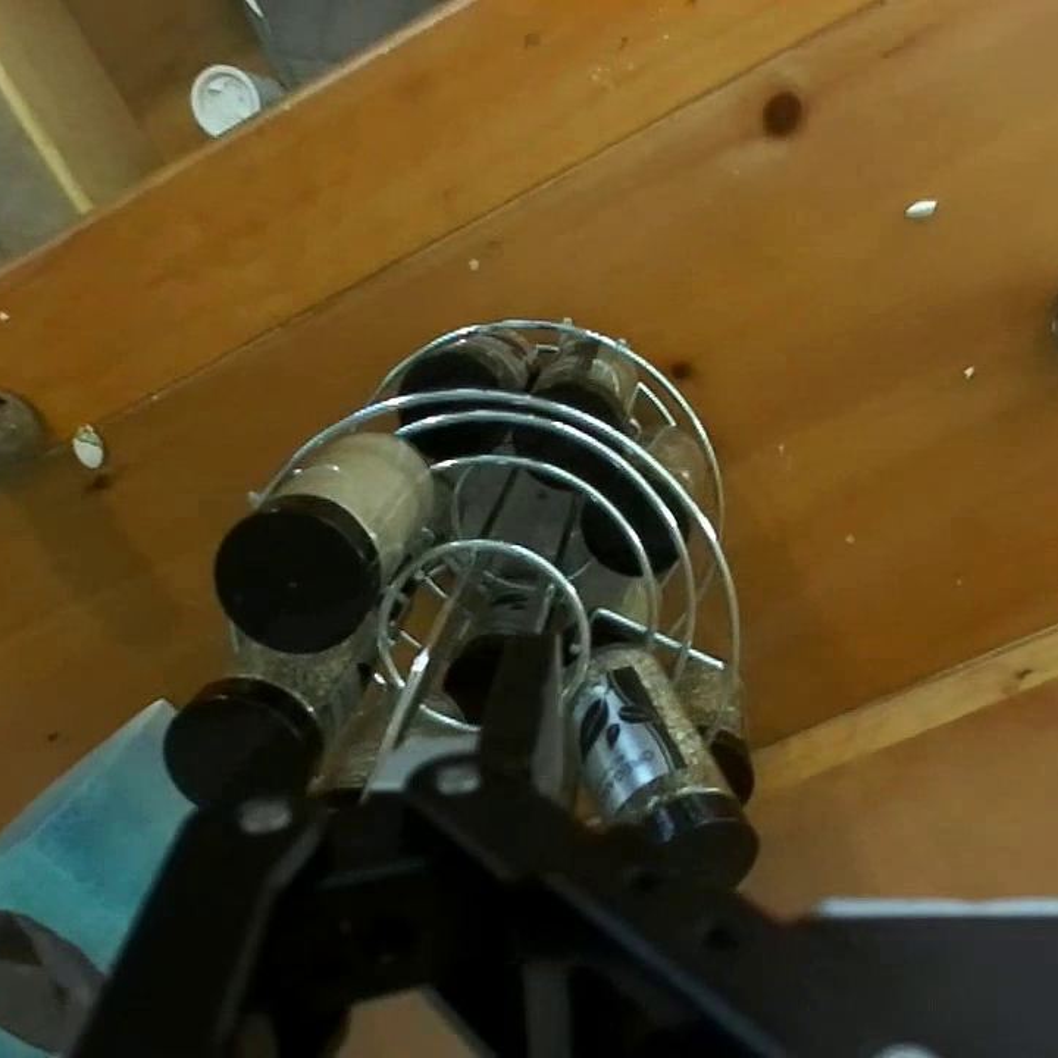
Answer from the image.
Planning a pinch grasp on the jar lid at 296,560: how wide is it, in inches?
It measures about 1.7 inches.

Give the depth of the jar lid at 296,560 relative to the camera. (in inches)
About 10.9 inches from the camera.

